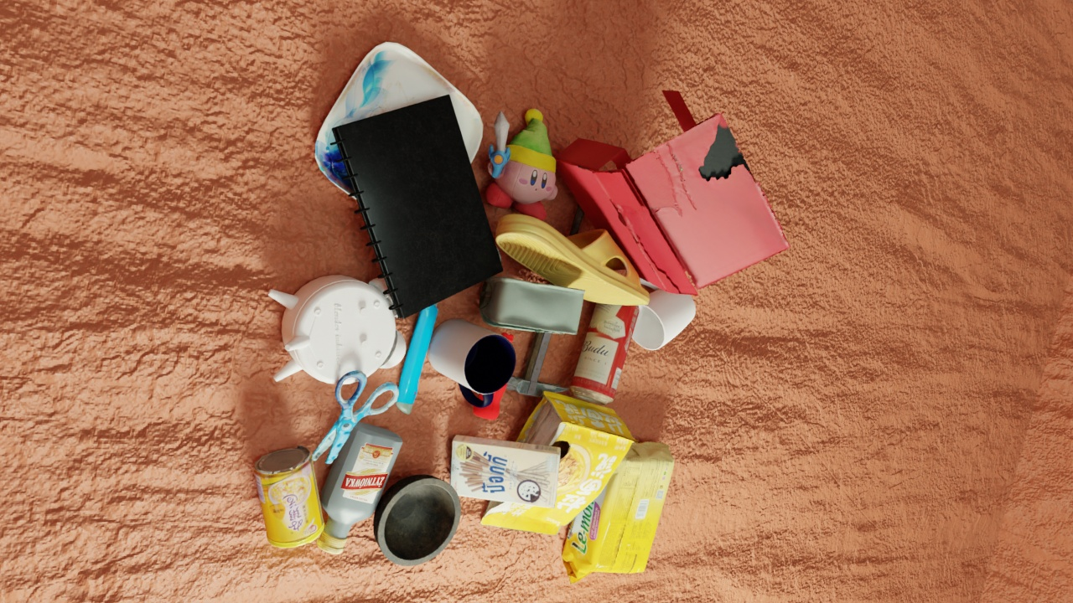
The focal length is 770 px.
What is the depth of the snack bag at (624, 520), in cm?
126.0
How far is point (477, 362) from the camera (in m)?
0.974
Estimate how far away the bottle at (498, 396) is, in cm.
105.6
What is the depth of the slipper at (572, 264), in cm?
104.7
